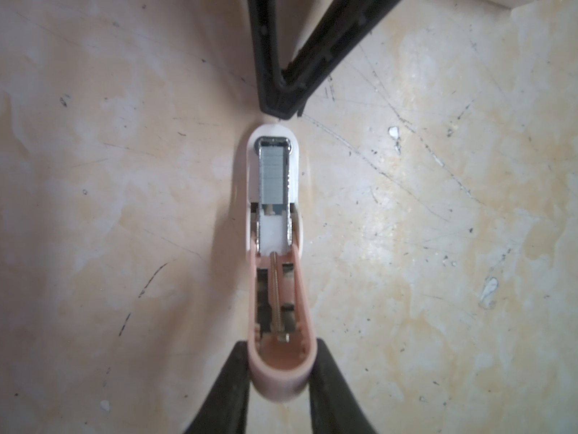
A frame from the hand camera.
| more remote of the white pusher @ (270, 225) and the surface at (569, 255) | the surface at (569, 255) |
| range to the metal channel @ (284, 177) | 4.8 inches |
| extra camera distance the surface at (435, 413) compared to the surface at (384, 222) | 1.0 inches |
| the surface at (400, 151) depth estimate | 5.8 inches |
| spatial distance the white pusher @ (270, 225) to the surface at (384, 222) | 2.9 inches |
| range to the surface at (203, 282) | 5.4 inches |
